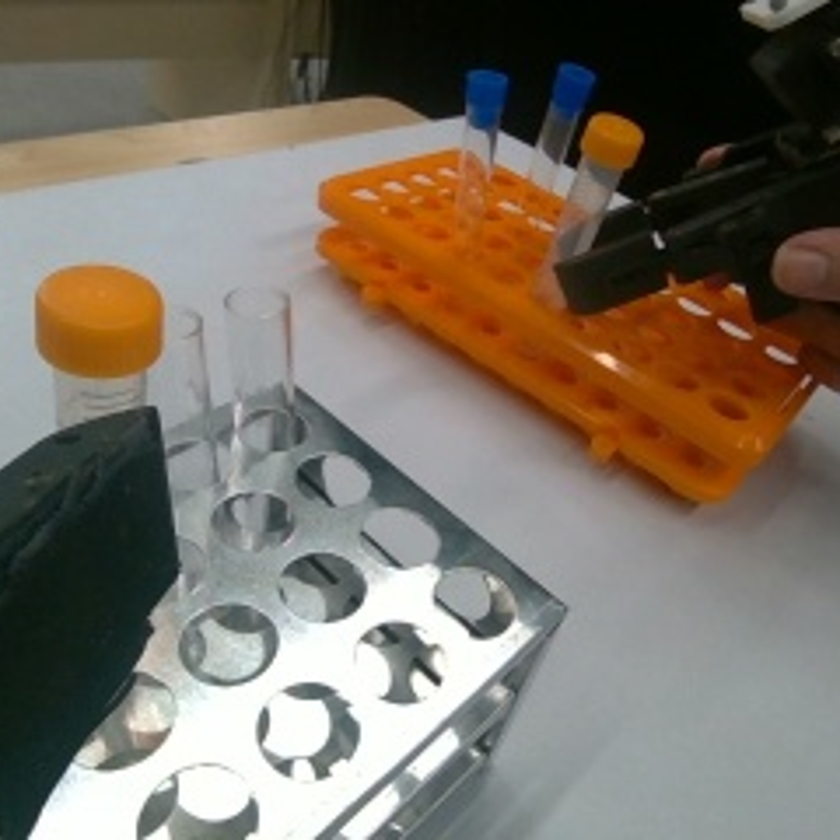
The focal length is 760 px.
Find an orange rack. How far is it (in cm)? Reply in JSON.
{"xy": [684, 386], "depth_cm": 31.8}
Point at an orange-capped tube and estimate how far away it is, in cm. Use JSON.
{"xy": [610, 141], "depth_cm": 27.3}
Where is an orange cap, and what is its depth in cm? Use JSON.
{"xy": [96, 313], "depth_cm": 13.1}
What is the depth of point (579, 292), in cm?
30.1
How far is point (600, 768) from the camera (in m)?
0.226
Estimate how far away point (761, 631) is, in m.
0.283
